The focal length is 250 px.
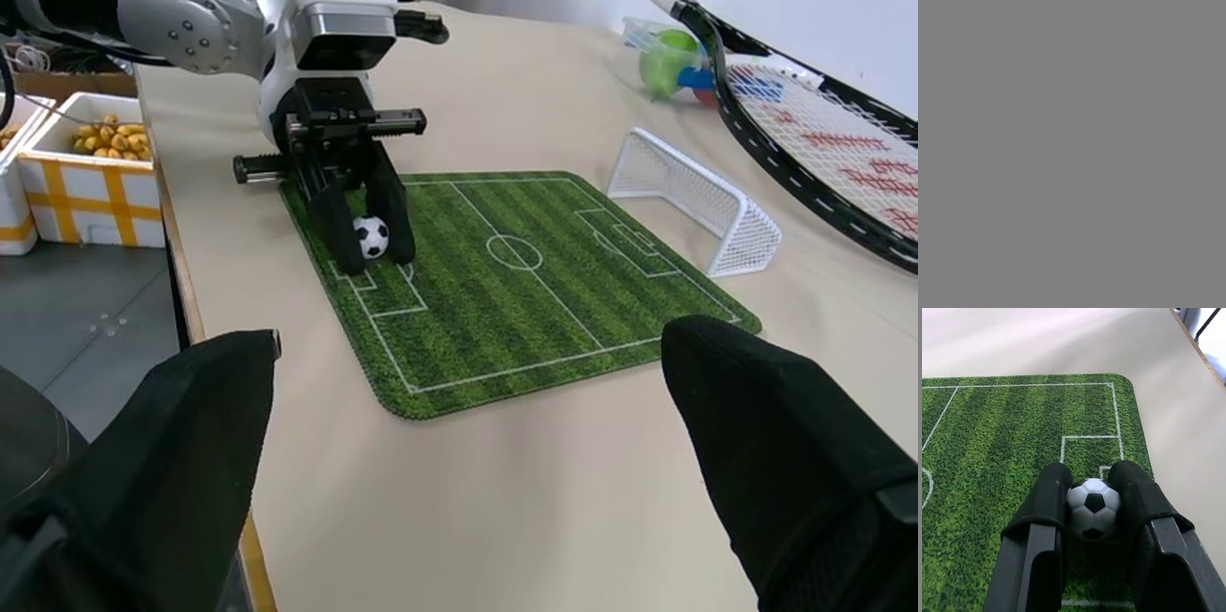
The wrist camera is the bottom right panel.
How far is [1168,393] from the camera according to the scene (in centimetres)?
15.8

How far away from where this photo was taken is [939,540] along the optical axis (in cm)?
9.7

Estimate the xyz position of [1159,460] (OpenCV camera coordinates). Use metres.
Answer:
(0.041, 0.000, 0.121)

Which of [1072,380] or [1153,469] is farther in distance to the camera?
[1072,380]

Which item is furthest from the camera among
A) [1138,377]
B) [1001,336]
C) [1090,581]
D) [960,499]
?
[1001,336]

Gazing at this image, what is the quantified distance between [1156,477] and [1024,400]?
9.5 cm

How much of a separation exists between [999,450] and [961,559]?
0.057 meters

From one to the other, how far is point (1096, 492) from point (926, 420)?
0.130 metres

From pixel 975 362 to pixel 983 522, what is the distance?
158 millimetres

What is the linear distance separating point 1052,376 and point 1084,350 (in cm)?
5.0

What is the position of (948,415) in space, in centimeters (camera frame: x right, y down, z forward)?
(-7.9, -2.8, 15.5)

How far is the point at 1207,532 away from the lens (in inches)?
3.88

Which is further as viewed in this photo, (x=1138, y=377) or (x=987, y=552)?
(x=1138, y=377)

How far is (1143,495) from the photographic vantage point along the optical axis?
71mm

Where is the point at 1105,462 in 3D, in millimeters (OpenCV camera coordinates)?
(15, 1, 121)

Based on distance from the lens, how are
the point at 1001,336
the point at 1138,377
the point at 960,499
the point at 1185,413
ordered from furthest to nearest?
the point at 1001,336
the point at 1138,377
the point at 1185,413
the point at 960,499

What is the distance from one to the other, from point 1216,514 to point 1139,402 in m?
0.077

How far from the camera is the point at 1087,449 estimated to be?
0.417 feet

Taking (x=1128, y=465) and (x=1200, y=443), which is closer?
(x=1128, y=465)

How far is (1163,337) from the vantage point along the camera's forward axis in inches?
8.59

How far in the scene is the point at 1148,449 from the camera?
126 mm

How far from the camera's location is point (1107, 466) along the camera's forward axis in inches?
4.69

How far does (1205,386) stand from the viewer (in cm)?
16.4
